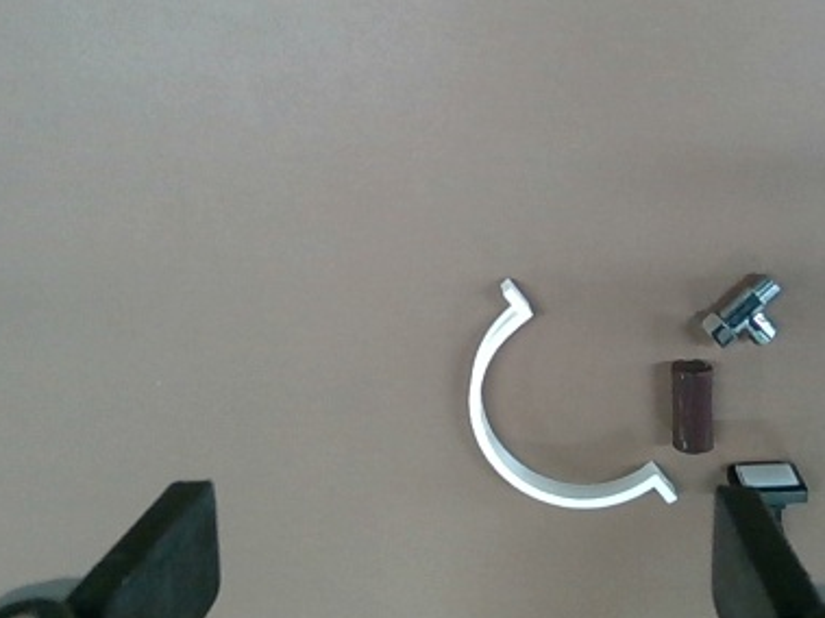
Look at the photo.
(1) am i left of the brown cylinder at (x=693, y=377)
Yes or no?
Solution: Yes.
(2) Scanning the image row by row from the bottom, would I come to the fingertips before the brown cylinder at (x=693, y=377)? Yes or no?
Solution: Yes.
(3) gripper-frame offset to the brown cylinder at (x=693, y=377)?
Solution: Right: 13.2 cm / down: 8.9 cm / forward: 41.9 cm.
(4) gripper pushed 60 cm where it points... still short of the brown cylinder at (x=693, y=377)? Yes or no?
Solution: No.
